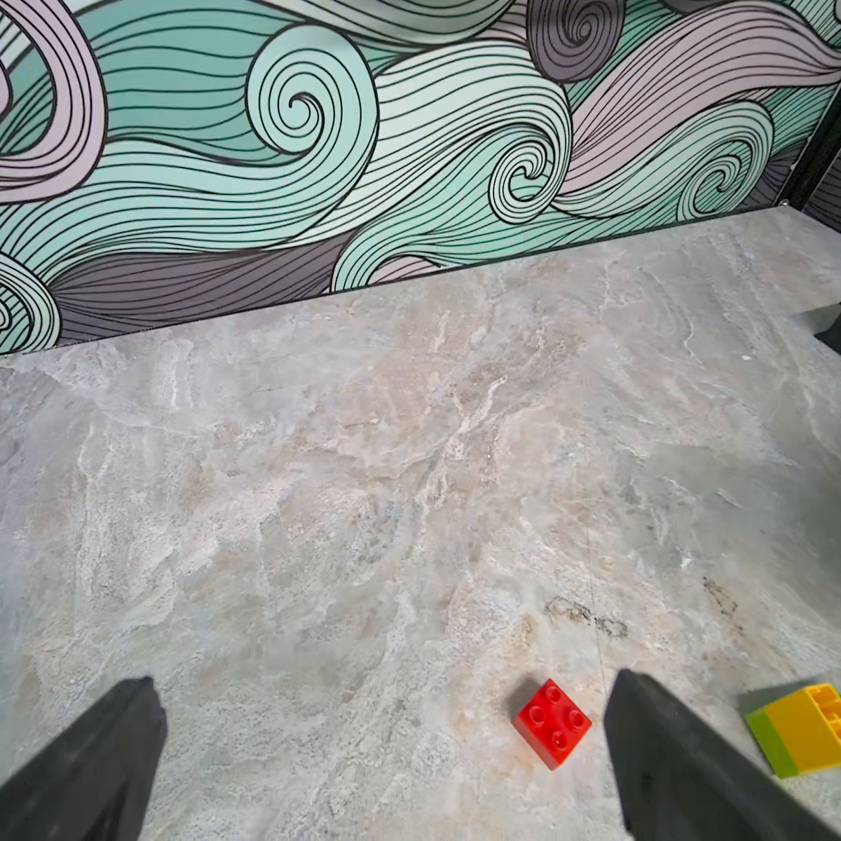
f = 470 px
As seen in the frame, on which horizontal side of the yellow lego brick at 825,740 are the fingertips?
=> Left
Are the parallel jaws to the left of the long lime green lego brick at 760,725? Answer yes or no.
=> Yes
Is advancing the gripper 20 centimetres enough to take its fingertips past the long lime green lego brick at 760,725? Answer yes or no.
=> Yes
